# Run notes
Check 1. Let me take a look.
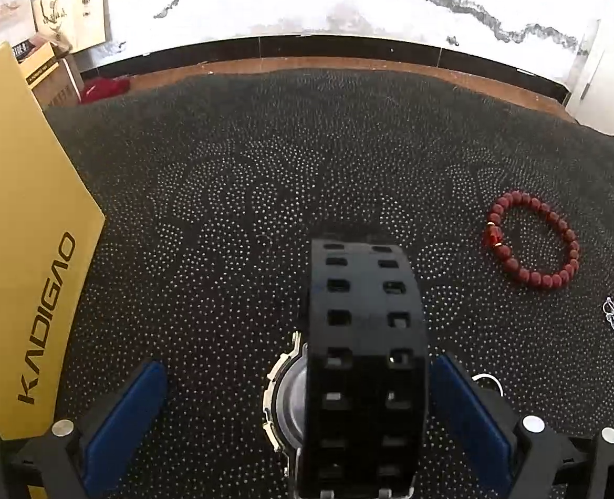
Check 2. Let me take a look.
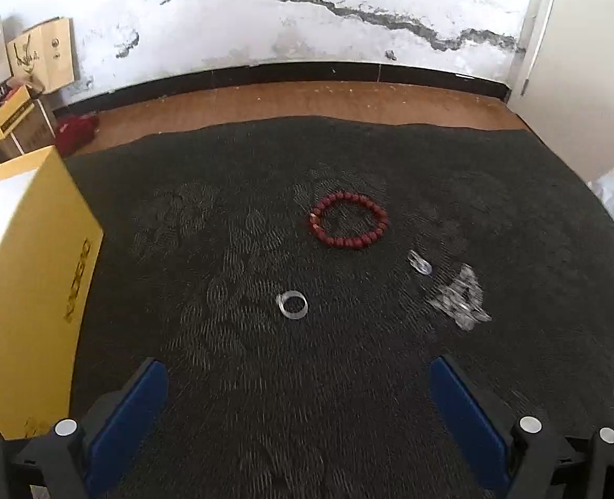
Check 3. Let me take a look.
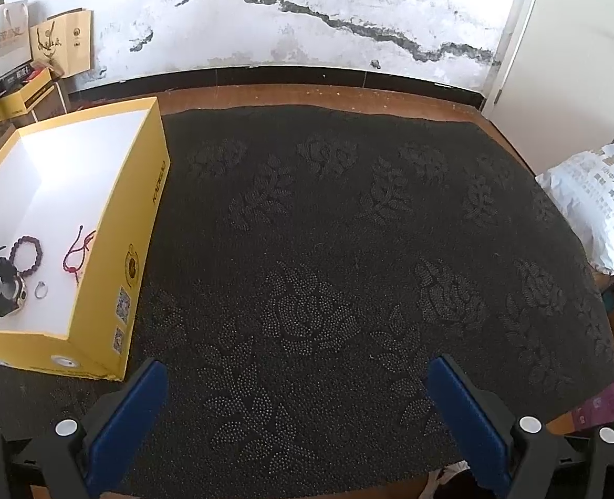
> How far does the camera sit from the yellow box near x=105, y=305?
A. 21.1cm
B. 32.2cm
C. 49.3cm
A
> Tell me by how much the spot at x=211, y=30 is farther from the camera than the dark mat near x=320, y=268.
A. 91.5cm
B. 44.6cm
A
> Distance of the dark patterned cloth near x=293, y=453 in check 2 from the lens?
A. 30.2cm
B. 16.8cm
B
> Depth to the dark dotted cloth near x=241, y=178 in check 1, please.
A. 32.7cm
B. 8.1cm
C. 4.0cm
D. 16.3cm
D
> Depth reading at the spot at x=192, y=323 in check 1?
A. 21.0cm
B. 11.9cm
B
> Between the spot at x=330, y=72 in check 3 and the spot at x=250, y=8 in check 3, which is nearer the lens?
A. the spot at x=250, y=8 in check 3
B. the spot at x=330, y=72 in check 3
A
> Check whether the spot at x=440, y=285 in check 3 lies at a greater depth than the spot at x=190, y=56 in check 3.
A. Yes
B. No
B
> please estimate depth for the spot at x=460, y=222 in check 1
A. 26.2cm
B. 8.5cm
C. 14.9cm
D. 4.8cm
C
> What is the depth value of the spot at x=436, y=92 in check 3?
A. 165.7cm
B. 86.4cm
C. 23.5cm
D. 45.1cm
A
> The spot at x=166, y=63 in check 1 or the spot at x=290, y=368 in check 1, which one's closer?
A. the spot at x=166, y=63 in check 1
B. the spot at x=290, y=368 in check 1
B
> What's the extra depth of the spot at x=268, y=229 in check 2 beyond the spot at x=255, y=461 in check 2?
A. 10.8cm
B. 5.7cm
A
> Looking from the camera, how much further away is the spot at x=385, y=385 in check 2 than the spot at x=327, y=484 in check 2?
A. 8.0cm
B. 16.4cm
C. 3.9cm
C
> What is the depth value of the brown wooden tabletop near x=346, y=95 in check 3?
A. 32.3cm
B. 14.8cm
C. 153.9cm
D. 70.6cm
C
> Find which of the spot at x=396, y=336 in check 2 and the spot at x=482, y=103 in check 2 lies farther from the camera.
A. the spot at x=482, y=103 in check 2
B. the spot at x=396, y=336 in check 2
A
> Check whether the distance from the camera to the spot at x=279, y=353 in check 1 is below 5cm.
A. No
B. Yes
A
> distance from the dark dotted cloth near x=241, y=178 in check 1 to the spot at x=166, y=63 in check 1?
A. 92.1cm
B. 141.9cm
B
